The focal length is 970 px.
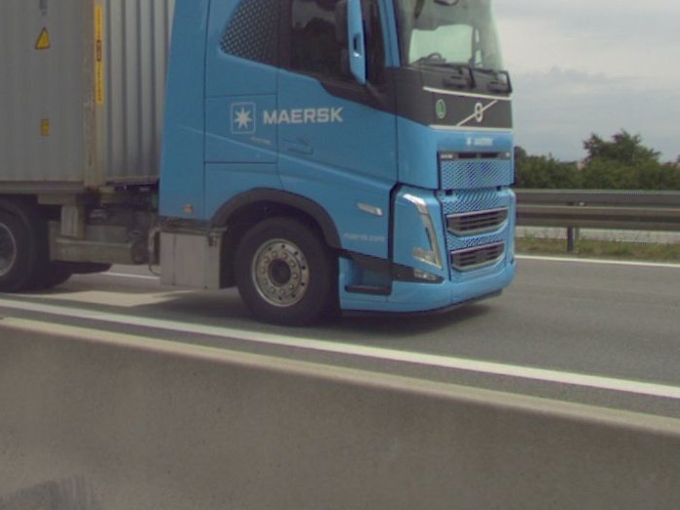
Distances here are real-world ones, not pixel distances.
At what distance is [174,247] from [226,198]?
2.45 feet

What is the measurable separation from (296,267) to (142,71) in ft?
8.09

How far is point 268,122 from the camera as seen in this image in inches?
372

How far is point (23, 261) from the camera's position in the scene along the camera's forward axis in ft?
33.9

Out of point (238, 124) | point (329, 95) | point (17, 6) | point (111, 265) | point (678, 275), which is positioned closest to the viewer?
point (238, 124)

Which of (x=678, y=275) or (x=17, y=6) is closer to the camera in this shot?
(x=17, y=6)

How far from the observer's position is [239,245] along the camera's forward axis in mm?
9285

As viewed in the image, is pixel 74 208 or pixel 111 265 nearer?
pixel 111 265

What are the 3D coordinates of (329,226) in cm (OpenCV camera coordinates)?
(-13, -30, 1046)

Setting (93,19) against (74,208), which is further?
(74,208)

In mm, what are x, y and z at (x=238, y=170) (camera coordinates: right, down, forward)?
(-944, -754, 9127)

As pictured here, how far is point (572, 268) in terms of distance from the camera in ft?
45.4

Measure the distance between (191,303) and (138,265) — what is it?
2.18 ft

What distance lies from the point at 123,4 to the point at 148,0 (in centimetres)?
31

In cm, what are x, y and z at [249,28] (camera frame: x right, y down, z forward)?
(-89, -221, 977)

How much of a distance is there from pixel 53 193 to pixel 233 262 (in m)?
2.34

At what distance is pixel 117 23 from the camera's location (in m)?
9.53

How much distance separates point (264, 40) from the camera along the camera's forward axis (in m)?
11.4

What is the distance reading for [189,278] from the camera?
9.33 m

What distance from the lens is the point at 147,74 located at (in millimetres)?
9783

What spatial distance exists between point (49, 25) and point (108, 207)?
9.80ft

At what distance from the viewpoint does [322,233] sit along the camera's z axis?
1035 cm

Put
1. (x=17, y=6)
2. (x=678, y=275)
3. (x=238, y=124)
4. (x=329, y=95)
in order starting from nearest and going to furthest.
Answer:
(x=238, y=124) → (x=329, y=95) → (x=17, y=6) → (x=678, y=275)
